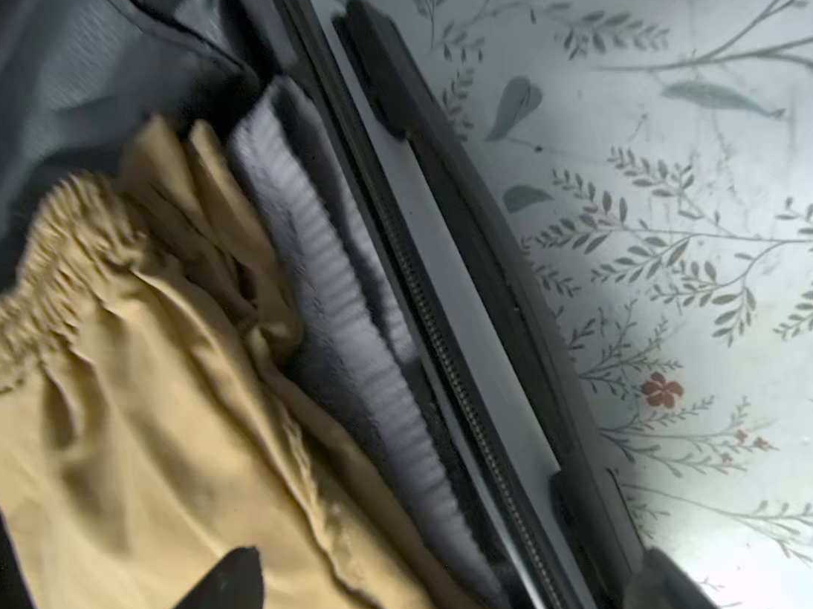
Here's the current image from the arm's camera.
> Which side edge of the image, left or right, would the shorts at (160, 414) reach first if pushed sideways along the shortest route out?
Left
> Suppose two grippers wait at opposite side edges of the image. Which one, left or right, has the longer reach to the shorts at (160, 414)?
Right
